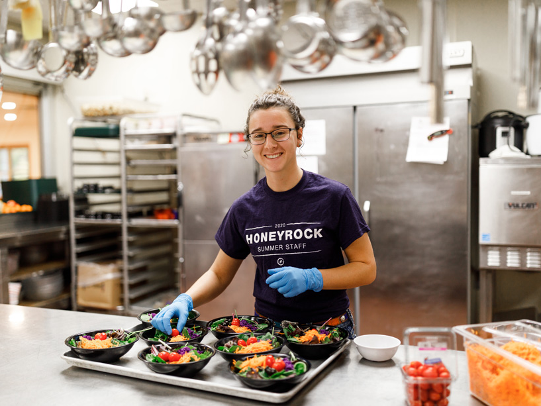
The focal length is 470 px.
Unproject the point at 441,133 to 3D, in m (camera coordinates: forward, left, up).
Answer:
(3.22, -1.17, 0.48)

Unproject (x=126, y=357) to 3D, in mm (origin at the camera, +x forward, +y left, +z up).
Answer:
(1556, 479, -514)

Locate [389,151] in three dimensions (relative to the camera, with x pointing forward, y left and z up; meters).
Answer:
(3.37, -0.85, 0.37)

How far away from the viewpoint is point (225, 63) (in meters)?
1.12

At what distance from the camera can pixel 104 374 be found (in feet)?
4.80

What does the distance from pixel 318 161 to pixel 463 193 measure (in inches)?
40.9

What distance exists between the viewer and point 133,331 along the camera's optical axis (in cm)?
183

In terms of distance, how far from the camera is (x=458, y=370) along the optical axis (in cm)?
145

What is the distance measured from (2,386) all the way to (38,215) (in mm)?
3734

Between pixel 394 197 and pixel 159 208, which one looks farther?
pixel 159 208

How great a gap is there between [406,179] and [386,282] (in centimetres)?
76

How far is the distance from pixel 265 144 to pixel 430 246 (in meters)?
1.91

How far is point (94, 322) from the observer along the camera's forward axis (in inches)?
79.4

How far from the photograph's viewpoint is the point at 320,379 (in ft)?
4.55

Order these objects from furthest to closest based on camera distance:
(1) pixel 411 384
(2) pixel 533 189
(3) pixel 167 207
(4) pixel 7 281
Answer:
(3) pixel 167 207, (4) pixel 7 281, (2) pixel 533 189, (1) pixel 411 384

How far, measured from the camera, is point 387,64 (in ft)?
11.4

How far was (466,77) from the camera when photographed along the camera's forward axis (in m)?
3.27

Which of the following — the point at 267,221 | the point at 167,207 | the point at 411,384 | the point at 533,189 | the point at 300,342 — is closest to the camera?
the point at 411,384

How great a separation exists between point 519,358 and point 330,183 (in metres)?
0.99

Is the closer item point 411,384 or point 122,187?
point 411,384

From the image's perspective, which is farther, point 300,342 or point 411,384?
point 300,342

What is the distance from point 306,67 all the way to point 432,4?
0.33 metres

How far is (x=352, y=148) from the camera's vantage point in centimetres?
348
